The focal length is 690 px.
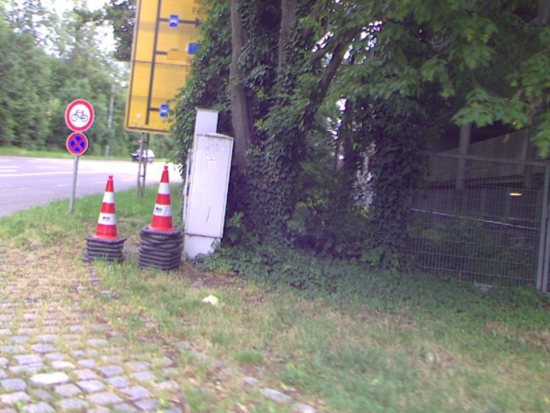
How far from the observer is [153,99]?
1971 centimetres

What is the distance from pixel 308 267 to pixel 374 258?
1.14 meters

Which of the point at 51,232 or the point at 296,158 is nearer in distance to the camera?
the point at 296,158

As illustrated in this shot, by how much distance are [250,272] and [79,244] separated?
2.42 metres

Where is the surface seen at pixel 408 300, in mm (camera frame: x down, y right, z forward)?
(1068, 1569, 8501)

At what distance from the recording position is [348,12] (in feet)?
26.9

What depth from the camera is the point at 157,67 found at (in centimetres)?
1967

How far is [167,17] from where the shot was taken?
19621 millimetres

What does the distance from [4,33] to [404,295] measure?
41528mm

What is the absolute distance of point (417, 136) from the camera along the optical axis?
986 centimetres

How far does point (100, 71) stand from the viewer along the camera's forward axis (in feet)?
225

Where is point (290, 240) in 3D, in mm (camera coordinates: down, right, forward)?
(459, 201, 9778)

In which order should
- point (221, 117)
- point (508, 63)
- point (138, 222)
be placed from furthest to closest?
point (138, 222) → point (221, 117) → point (508, 63)

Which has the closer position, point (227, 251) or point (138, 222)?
point (227, 251)

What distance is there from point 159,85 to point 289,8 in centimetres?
1095

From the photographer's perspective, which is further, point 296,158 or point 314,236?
point 314,236

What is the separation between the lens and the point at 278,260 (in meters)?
9.11

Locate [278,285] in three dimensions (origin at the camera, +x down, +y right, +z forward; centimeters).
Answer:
(89, 3, 828)

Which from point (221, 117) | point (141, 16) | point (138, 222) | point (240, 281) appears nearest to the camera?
point (240, 281)

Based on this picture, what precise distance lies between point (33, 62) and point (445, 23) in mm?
44258

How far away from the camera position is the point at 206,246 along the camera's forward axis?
8.61 meters

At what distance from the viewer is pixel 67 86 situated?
64601 mm

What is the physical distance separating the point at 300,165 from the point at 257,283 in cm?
207
